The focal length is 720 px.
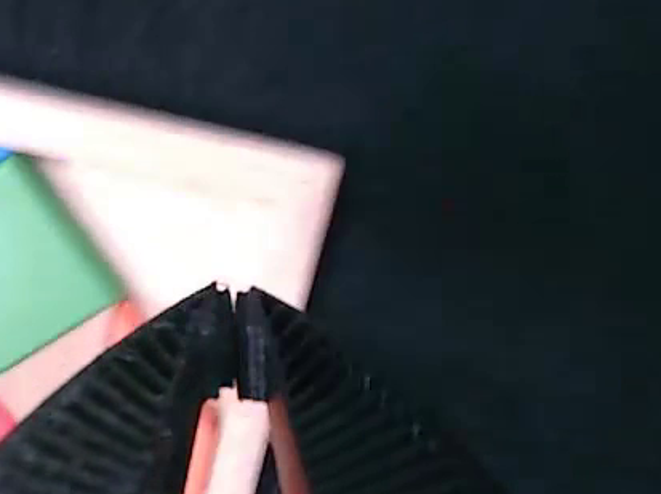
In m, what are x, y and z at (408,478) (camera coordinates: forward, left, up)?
(0.091, -0.009, -0.028)

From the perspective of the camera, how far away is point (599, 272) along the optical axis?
0.158m

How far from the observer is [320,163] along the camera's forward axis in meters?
0.142

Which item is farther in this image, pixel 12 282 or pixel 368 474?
pixel 12 282

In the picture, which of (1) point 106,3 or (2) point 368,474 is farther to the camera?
(1) point 106,3

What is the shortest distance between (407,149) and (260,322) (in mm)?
52

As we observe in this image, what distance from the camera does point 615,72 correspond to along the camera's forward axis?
14.6 centimetres

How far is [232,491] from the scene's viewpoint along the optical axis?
163 millimetres

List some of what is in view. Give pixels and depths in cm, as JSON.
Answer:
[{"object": "green square", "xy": [0, 262], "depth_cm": 14.9}]

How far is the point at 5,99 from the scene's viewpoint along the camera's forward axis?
13.9cm

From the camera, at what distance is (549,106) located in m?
0.147

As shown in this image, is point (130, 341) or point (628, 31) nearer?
point (130, 341)

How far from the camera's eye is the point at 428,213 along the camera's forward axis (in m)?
0.153

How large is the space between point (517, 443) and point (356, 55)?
9.4cm

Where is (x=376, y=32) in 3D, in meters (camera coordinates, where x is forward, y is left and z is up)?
(0.141, -0.009, 0.042)

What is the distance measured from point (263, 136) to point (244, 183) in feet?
0.034

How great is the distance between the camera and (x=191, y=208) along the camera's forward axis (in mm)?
148

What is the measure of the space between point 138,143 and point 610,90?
94 millimetres
